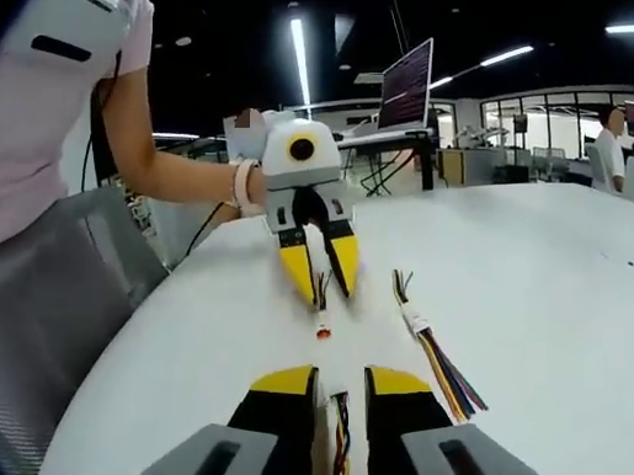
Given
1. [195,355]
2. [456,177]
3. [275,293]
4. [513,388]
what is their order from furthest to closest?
[456,177] > [275,293] > [195,355] > [513,388]

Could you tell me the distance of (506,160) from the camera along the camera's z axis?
4.17 meters

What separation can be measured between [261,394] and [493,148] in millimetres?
5761

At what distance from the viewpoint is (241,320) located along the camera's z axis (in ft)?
0.70

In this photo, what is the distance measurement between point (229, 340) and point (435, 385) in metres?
0.15

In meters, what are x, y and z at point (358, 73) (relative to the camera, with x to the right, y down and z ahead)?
(0.805, -3.483, 4.655)

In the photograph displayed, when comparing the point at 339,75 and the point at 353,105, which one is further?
the point at 353,105

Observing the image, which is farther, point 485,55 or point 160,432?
point 485,55

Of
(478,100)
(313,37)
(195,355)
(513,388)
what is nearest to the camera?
(513,388)

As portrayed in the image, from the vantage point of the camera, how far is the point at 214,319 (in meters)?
0.22

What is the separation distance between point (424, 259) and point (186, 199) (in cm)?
33.3

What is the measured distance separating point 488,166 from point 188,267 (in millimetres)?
5541

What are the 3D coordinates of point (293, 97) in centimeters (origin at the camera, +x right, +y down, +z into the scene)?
(-59.0, -327.1, 546.4)

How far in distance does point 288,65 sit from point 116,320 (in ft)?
16.11

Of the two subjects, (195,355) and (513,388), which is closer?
(513,388)

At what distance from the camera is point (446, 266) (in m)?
0.24

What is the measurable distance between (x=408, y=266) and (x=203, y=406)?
0.23 m

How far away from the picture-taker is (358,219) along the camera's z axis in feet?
1.51

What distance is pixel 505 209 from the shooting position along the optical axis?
0.39 meters

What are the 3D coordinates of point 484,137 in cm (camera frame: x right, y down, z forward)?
(346.4, -220.6, 438.8)

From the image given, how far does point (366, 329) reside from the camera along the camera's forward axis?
178 mm

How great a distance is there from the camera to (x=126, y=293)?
260 mm

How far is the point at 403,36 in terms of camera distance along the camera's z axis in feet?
1.99
